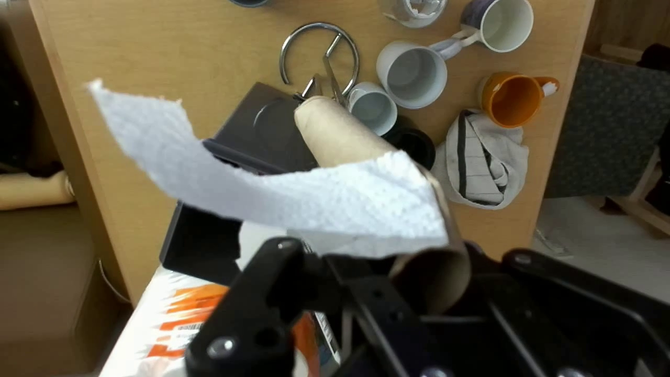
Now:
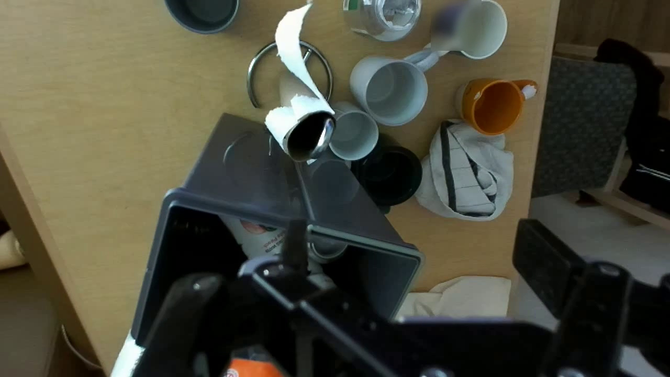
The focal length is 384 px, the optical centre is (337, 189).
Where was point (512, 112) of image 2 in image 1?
[530, 108]
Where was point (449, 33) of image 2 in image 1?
[473, 25]
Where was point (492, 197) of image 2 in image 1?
[502, 187]
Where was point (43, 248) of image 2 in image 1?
[90, 188]
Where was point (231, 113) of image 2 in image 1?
[263, 82]
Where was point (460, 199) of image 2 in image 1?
[470, 186]
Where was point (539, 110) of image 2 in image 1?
[562, 109]
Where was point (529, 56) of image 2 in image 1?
[557, 54]
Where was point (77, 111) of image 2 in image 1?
[129, 68]
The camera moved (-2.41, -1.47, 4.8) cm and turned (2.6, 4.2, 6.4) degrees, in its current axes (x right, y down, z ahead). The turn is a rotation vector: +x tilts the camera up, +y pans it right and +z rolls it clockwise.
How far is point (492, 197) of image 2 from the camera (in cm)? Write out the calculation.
Match in image 1: (502, 187)
Lens distortion: small
Without the rotation = (502, 187) rotated by (-2.6, -4.2, -6.4) degrees = (469, 188)
Shift in x = 469 - 492 = -23 px
Pixels from centre = 469 - 337 = 132 px
Depth = (focal length · move right - pixels from centre · move ahead) / shift = (384 · (-2.41) - 132 · 4.8) / (-23) = (-925.44 - 633.6) / (-23) = -1559.04 / (-23) = 67.8 cm
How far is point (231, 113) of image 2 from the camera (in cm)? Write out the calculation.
Match in image 1: (263, 82)
Lens distortion: small
Without the rotation = (263, 82) rotated by (-2.6, -4.2, -6.4) degrees = (224, 109)
Shift in x = 224 - 231 = -7 px, too small to triangulate
Depth by eye ≈ 61.2 cm
